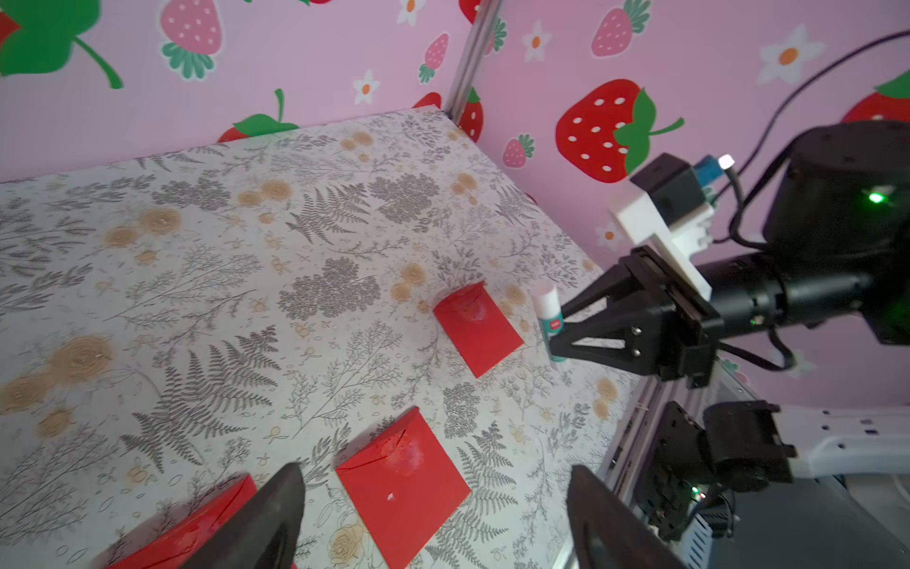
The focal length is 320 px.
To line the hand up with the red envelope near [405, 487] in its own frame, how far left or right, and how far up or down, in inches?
Move the gripper 1.6 in to the left and 9.3 in down.
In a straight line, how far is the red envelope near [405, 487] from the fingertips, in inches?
roughly 11.2 in
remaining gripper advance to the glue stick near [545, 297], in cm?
Something like 16.7 cm.
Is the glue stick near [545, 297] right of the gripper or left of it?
Going by the photo, right.
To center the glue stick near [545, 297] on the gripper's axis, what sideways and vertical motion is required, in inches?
The in-plane displacement from the gripper axis to the glue stick near [545, 297] amounts to 3.2 in to the right and 1.2 in down.
